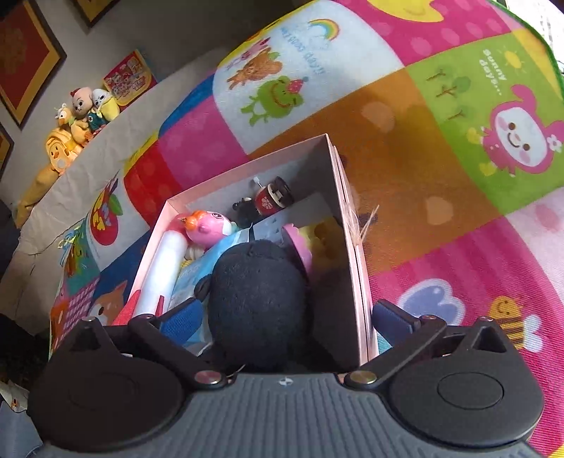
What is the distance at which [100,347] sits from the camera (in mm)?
58

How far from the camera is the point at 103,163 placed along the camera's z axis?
0.97 meters

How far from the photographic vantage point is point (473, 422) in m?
0.03

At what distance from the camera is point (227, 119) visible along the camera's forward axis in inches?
10.85

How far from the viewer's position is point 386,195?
0.807 ft

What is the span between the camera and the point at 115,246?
406 mm

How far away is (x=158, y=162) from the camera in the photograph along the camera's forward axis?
0.32m

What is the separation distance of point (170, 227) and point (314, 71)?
0.23 metres

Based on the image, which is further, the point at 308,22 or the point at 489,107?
the point at 308,22

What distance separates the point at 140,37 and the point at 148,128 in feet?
1.51

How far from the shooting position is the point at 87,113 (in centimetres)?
94.0

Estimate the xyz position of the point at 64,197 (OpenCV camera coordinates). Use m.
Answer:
(-1.265, -0.228, 1.099)

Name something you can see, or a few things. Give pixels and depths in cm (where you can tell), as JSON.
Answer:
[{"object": "box", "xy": [353, 253]}, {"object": "colourful mat", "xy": [441, 176], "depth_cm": 22.6}, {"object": "black plush", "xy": [257, 296], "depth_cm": 14.0}]

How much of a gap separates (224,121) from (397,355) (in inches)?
11.39

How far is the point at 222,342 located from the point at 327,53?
287mm

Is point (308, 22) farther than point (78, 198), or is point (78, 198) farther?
point (78, 198)

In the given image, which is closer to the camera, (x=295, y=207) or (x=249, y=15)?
(x=295, y=207)

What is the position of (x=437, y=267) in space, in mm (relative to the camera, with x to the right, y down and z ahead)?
(119, 23, 181)
